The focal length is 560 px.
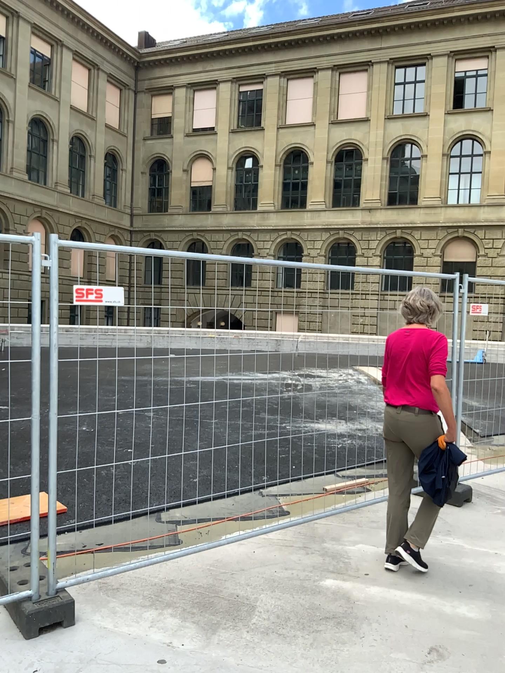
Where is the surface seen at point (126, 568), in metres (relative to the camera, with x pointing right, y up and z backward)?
(-0.78, -1.44, -3.46)

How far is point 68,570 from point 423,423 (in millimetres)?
2327

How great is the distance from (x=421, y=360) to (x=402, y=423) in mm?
399

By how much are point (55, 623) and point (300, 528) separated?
188cm

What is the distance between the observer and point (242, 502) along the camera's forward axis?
462 cm

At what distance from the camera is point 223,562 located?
11.7 ft

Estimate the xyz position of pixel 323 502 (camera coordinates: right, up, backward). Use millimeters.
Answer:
(584, -1401, -4695)

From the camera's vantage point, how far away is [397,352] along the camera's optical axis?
3451 millimetres

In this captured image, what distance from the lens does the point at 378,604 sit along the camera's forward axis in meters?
3.09

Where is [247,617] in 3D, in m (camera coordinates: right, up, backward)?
(-0.03, -1.49, -2.95)

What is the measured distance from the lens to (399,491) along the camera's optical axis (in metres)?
3.47

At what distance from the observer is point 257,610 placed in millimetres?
3025

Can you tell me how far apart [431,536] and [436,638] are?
133 cm

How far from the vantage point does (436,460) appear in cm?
346

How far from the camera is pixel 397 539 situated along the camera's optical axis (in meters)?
3.51

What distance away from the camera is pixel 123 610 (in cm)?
299
